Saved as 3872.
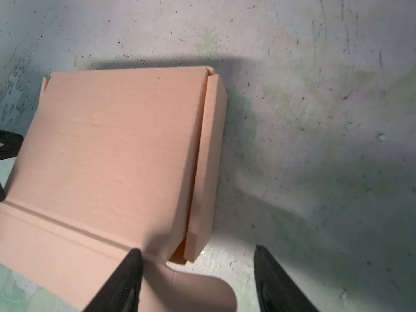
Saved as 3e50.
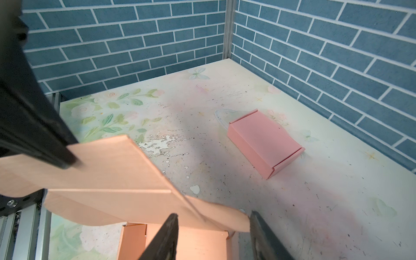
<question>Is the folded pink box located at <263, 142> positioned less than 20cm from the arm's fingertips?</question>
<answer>No.</answer>
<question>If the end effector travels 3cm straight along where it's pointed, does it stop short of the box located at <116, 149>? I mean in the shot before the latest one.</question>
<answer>Yes.</answer>
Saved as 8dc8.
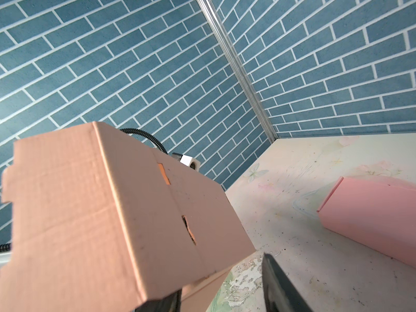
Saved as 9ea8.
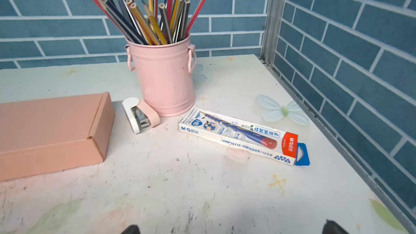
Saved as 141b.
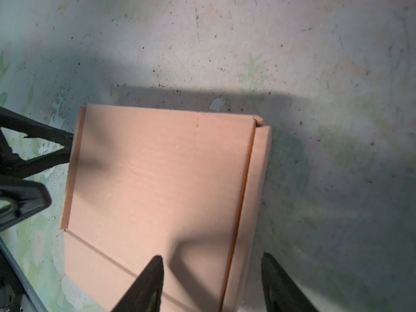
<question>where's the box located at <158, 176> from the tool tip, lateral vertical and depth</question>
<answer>Left: 3.0cm / up: 3.2cm / forward: 3.2cm.</answer>
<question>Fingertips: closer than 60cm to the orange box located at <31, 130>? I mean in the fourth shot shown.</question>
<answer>Yes.</answer>
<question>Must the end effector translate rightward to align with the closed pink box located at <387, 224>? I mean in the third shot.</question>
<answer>Yes.</answer>
